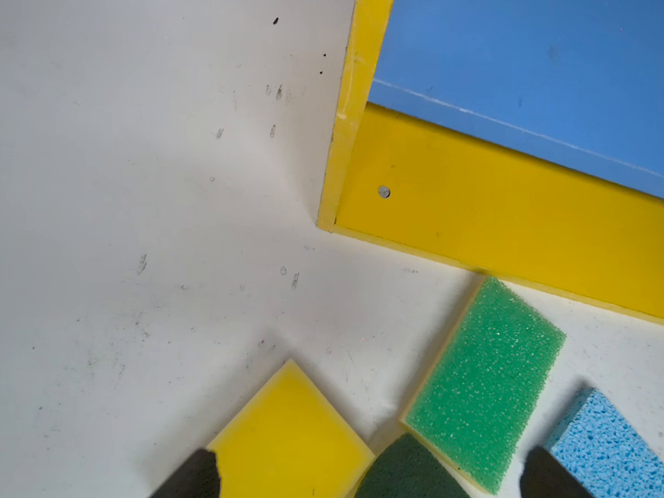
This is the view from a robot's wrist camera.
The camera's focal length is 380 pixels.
Input: If you widened the canvas to add room next to the yellow sponge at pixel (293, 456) on the side away from the scourer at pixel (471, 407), which edge would you extend, left or right? Answer in JSON.
Output: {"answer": "left"}
Input: If this photo were flipped left to right, which half would the scourer appear in, left or right? Answer in JSON.
Output: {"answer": "left"}
